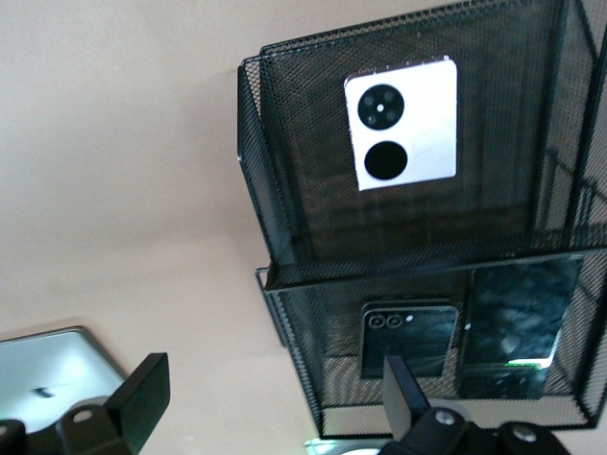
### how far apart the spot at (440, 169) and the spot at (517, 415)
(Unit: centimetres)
Roughly 24.1 cm in a straight line.

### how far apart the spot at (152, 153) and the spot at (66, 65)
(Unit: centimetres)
Roughly 10.3 cm in a straight line.

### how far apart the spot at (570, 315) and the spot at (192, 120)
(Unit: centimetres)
Roughly 38.5 cm in a straight line.

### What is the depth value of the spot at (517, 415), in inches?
I'd estimate 13.1 in.

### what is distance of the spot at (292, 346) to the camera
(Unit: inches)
Close to 12.4 in.

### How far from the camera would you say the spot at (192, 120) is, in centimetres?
It's 35.5 cm away.

